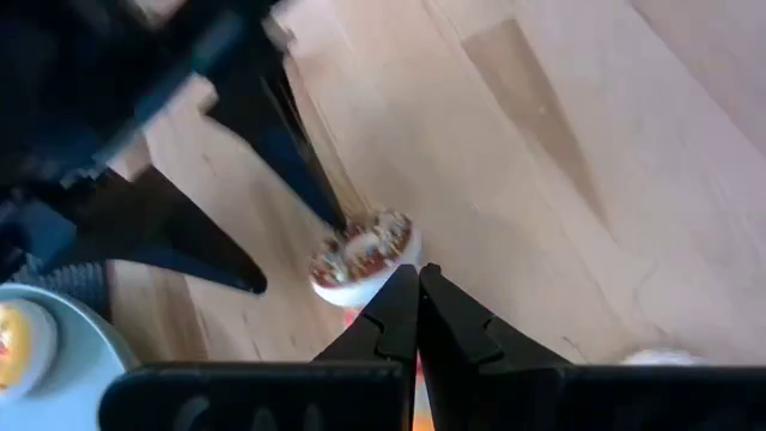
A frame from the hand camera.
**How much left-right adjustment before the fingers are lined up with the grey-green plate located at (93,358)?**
left: 6.0 inches

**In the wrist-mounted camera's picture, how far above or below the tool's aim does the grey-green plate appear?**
down: 2.8 inches

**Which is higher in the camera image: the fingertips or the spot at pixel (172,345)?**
the fingertips

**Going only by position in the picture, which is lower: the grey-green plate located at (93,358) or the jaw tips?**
the grey-green plate located at (93,358)

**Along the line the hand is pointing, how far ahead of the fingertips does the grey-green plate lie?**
2.2 inches

